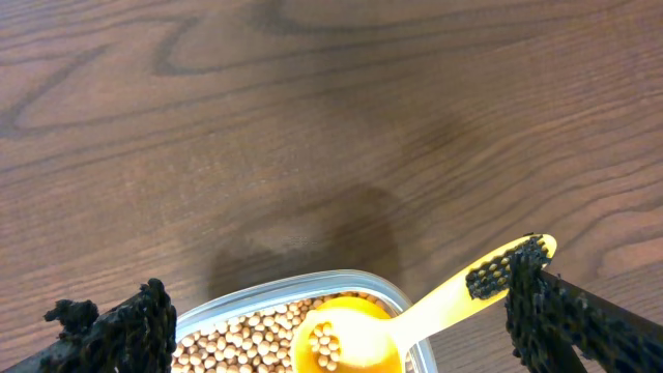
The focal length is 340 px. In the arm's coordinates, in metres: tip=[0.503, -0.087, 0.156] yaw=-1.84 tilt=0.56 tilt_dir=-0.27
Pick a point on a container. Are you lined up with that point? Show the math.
Container: pixel (297, 288)
Going straight down, the gripper lands at: (329, 270)
Offset right in the picture ≈ -0.018 m
Offset up in the picture ≈ -0.010 m
Picture right, in the arm's axes = (cos(yaw), sin(yaw)) = (cos(-1.84), sin(-1.84)) = (-0.266, -0.964)
Picture up, in the arm's axes = (-sin(yaw), cos(yaw)) = (0.964, -0.266)
Move = offset right × picture right + offset up × picture up = -0.018 × (-0.266, -0.964) + (-0.010) × (0.964, -0.266) = (-0.005, 0.020) m
New position = tip + move = (0.503, -0.087) + (-0.005, 0.020) = (0.498, -0.067) m
Length of the move = √((-0.005)² + 0.020²) = 0.021 m
Lined up (within 0.02 m)? 0.021 ≥ 0.02, so no
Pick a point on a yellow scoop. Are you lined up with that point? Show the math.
Yellow scoop: pixel (376, 337)
Going straight down, the gripper lands at: (329, 270)
Offset right in the picture ≈ 0.025 m
Offset up in the picture ≈ -0.035 m
Picture right, in the arm's axes = (cos(yaw), sin(yaw)) = (cos(-1.84), sin(-1.84)) = (-0.266, -0.964)
Picture up, in the arm's axes = (-sin(yaw), cos(yaw)) = (0.964, -0.266)
Move = offset right × picture right + offset up × picture up = 0.025 × (-0.266, -0.964) + (-0.035) × (0.964, -0.266) = (-0.040, -0.015) m
New position = tip + move = (0.503, -0.087) + (-0.040, -0.015) = (0.463, -0.102) m
Length of the move = √((-0.040)² + (-0.015)²) = 0.043 m
Lined up (within 0.02 m)? 0.043 ≥ 0.02, so no
